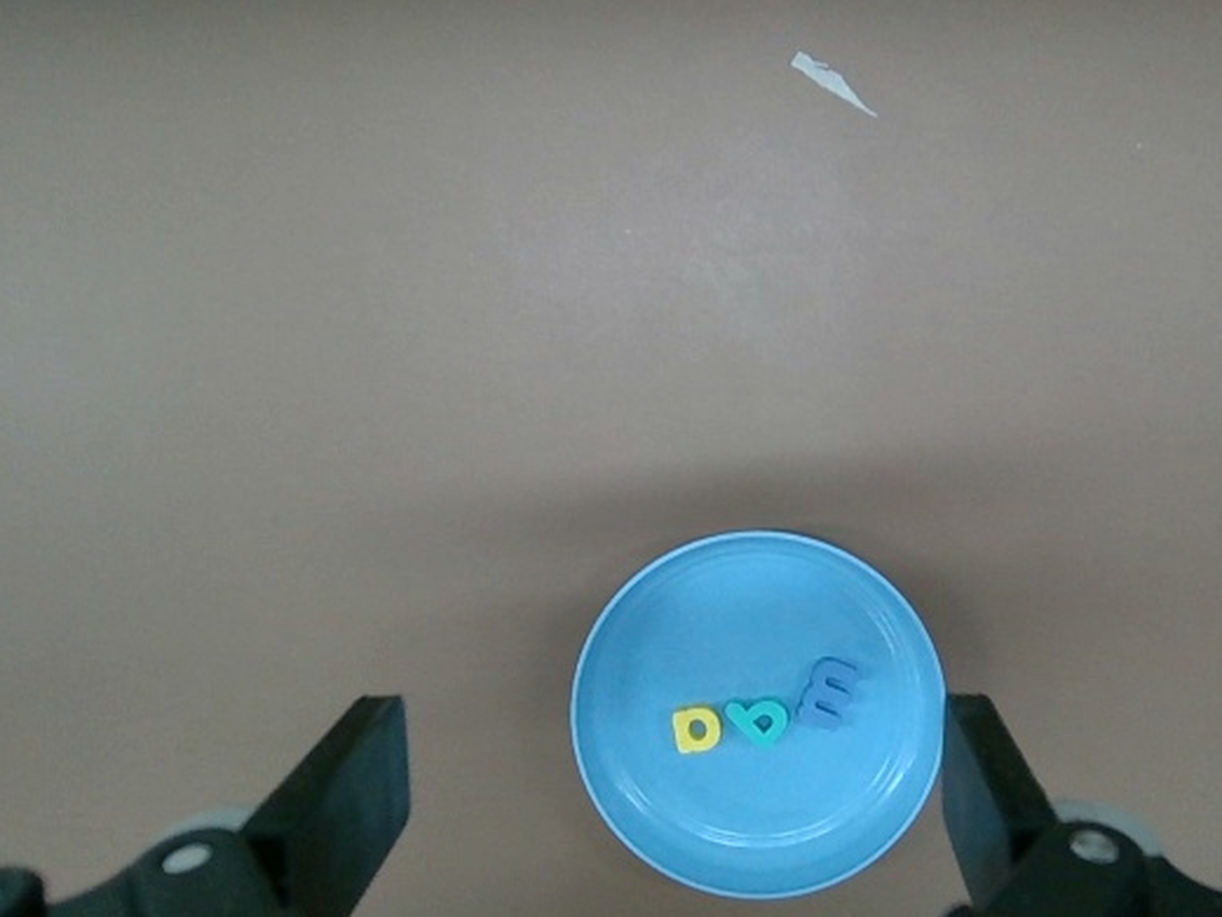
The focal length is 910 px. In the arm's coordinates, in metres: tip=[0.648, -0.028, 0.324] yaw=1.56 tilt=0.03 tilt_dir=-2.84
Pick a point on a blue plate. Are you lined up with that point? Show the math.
Blue plate: at (751, 610)
Spot straight below the gripper: (723, 452)
Error right in the picture ≈ 0.014 m
Error up in the picture ≈ -0.086 m
Picture right, in the arm's axes = (cos(yaw), sin(yaw)) = (cos(1.56), sin(1.56)) = (0.011, 1.000)
Picture up, in the arm's axes = (-sin(yaw), cos(yaw)) = (-1.000, 0.011)
Move = error right × picture right + error up × picture up = 0.014 × (0.011, 1.000) + (-0.086) × (-1.000, 0.011) = (0.086, 0.013) m
Target = tip + move = (0.648, -0.028) + (0.086, 0.013) = (0.734, -0.015) m
Distance to move = √(0.086² + 0.013²) = 0.087 m
Lined up (within 0.02 m)? 0.087 ≥ 0.02, so no
